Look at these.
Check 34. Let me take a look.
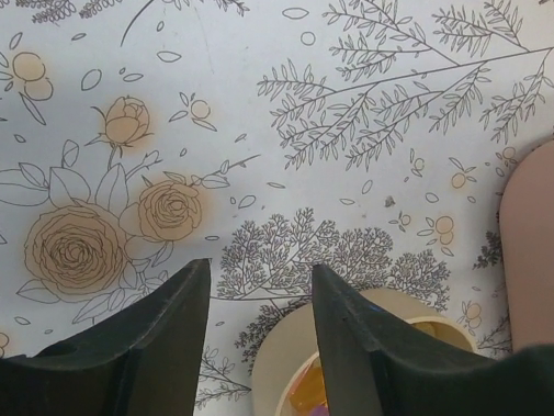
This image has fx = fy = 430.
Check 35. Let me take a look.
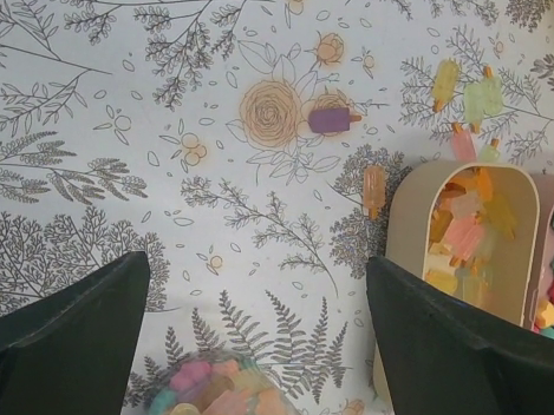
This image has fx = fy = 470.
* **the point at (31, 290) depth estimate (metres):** 0.230
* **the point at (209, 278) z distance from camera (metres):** 0.272
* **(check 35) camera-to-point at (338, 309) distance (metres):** 0.316
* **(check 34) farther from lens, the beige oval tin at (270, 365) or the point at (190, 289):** beige oval tin at (270, 365)
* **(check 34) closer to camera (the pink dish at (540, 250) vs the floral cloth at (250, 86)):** floral cloth
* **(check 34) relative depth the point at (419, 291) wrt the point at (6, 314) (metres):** 0.065
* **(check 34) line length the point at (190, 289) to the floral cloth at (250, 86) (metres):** 0.099
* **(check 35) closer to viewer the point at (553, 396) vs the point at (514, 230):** point at (553, 396)
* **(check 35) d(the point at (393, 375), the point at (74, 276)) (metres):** 0.180
